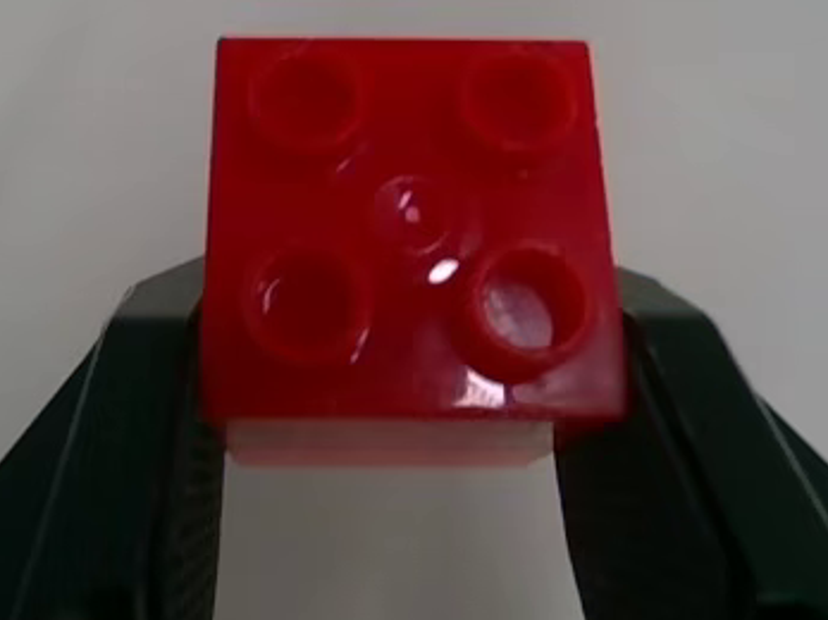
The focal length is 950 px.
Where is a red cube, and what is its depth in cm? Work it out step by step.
Position in the image: (414, 289)
Opposite edges: (208, 250), (609, 250)
Apparent size = 609 - 208 = 401 px
Real size ≈ 3.1 cm
Depth = focal length * real size / apparent size = 950 * 3.1 / 401 = 7.3 cm
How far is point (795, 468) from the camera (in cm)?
6.2
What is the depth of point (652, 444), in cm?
6.6
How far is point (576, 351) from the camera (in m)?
0.07
